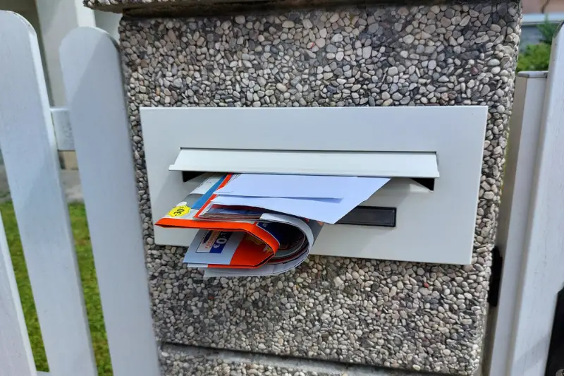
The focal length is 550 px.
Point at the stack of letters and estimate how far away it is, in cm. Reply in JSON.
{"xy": [261, 218], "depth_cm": 49.6}
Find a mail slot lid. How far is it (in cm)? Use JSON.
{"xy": [308, 161], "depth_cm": 55.7}
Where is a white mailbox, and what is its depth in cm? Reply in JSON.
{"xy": [335, 148], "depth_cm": 55.4}
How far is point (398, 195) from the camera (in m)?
0.556
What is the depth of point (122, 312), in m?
0.727
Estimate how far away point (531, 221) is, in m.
0.584
